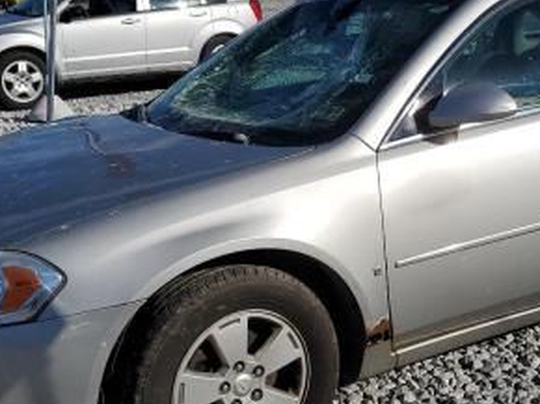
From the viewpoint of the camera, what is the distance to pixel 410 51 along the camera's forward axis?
3540mm

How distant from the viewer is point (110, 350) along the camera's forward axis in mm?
2903

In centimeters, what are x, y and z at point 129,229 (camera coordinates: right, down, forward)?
(-41, 8, 295)

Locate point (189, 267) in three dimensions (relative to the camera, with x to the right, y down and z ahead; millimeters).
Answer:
(-239, 195, 2966)

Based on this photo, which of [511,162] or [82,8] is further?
[82,8]

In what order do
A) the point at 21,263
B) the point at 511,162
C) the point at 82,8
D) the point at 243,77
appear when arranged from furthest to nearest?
the point at 82,8 → the point at 243,77 → the point at 511,162 → the point at 21,263

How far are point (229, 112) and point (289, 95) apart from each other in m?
0.25

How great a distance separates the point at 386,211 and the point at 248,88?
1.05 meters

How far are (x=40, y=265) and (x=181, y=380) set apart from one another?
1.75 feet

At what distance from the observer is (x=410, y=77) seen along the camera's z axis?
344 cm

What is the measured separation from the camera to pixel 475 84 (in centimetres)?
348

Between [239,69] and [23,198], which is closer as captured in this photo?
[23,198]

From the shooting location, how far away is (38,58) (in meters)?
12.5

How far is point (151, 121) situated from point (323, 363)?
1.42 meters

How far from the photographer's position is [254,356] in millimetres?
3078

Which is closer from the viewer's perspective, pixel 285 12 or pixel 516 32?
pixel 516 32

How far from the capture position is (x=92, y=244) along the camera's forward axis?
2911 millimetres

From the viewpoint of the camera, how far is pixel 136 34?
12807mm

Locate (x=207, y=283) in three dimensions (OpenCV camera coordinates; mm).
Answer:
(-185, 247, 2981)

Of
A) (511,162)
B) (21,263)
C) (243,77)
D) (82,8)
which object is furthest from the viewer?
(82,8)

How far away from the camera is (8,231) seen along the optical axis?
9.94 ft

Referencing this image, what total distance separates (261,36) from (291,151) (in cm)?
128

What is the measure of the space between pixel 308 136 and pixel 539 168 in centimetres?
86
